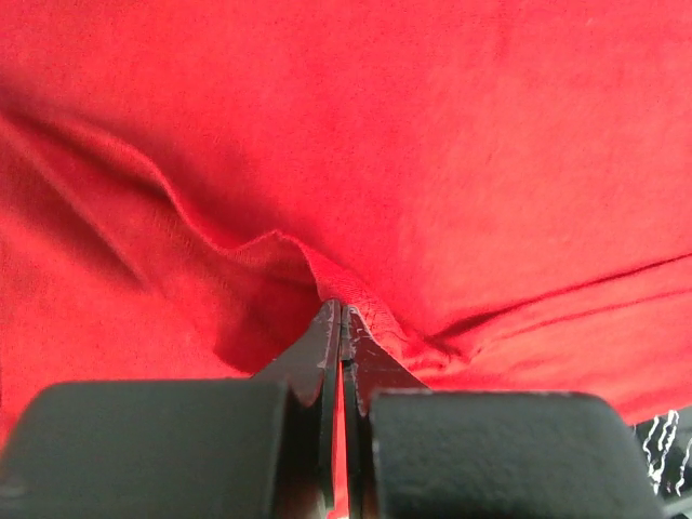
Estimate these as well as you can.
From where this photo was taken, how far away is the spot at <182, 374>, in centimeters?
around 19 cm
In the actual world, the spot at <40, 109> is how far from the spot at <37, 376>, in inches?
around 4 in
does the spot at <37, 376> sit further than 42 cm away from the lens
no
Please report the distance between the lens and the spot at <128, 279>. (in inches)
around 7 in
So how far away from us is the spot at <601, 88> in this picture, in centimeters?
around 22 cm
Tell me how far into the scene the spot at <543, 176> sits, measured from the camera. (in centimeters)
around 22 cm
